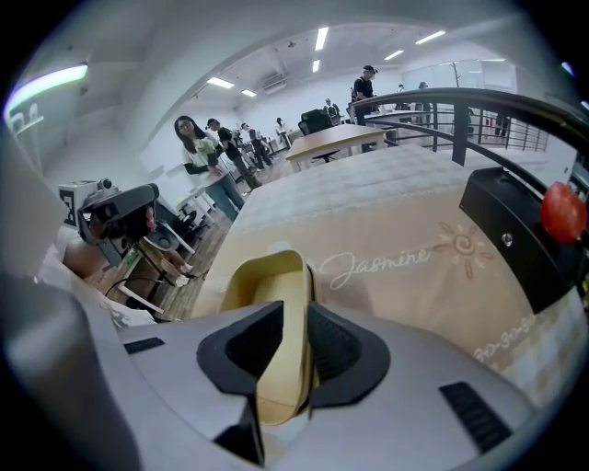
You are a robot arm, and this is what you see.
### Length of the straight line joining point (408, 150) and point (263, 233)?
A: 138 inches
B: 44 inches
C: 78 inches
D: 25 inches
D

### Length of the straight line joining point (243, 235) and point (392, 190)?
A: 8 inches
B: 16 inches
B

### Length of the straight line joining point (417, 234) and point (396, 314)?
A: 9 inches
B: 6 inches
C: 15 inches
B

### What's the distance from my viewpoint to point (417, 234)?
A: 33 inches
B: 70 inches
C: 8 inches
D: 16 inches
C

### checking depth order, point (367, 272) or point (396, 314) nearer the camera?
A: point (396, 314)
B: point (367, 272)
A

